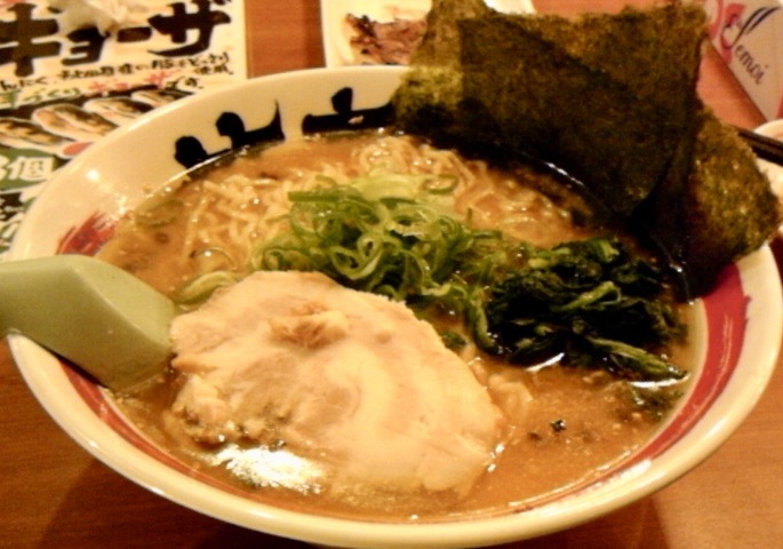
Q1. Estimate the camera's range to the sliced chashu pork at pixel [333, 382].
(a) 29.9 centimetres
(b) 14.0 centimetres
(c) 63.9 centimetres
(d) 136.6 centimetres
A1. a

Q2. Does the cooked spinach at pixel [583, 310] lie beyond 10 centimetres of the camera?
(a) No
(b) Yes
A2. b

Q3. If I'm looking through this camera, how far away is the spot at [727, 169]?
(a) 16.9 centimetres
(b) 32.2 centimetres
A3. b

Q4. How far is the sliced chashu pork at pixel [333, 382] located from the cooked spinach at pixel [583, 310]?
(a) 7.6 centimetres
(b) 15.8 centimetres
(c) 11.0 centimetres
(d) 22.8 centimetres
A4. a

